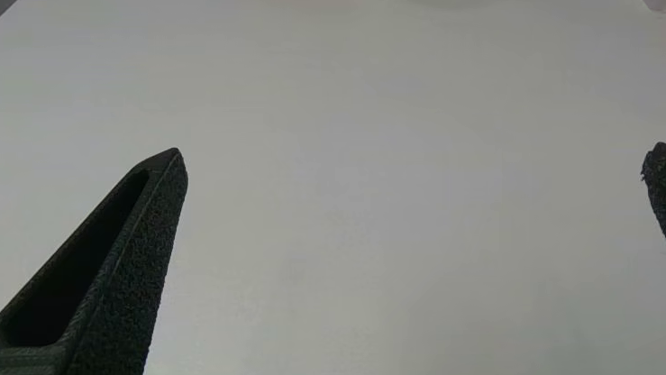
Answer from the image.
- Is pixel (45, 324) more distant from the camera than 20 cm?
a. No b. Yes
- a
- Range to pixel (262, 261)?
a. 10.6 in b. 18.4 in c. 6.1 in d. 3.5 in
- a
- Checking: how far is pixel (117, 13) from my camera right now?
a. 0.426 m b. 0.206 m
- a
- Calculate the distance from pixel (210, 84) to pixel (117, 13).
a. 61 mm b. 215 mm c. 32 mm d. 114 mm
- d
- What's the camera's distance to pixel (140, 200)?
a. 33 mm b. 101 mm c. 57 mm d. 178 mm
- b
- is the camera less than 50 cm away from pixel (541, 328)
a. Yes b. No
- a
